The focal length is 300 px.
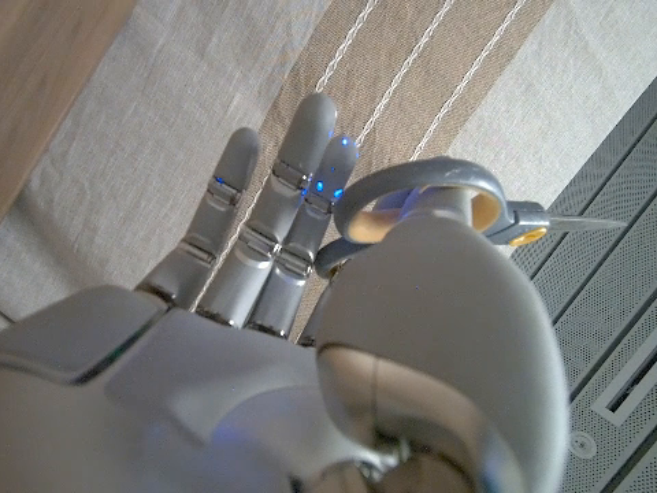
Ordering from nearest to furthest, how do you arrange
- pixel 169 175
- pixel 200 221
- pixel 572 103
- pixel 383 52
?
pixel 200 221 → pixel 169 175 → pixel 383 52 → pixel 572 103

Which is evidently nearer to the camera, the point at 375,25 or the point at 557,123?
the point at 375,25

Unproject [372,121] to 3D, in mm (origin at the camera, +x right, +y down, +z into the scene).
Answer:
(79, -211, 574)

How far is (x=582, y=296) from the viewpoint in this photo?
1.258 meters

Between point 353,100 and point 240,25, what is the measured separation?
0.711 ft

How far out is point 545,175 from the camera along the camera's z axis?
701 millimetres

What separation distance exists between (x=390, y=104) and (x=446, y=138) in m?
0.134

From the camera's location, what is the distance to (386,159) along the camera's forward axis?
597 millimetres

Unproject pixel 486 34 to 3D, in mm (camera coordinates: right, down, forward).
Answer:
(289, -360, 598)

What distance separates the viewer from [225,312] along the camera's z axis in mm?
98

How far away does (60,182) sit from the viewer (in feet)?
1.516

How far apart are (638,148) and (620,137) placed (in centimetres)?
8.8

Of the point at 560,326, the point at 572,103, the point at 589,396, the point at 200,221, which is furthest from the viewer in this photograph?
the point at 560,326

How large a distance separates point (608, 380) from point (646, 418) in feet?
0.406

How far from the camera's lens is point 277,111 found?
53.4cm

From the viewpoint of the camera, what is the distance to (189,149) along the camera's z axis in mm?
508

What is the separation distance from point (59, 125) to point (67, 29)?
147 millimetres

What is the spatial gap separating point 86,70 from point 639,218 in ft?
5.858

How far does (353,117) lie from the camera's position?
56.3 cm

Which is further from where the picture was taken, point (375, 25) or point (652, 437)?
point (652, 437)

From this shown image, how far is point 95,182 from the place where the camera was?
1.560 feet

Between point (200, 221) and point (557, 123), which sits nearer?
point (200, 221)

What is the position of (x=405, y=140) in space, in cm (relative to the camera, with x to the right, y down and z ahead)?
(14.4, -18.6, 59.9)
